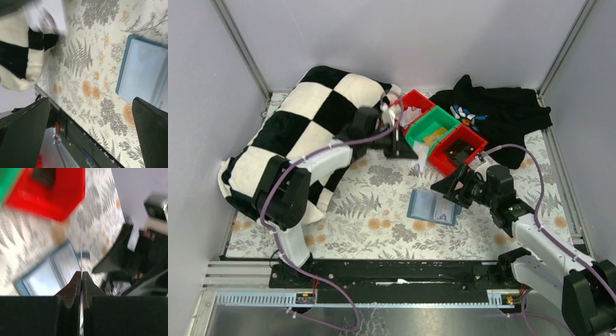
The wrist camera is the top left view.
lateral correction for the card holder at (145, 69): Right.
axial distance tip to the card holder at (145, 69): 71 mm.
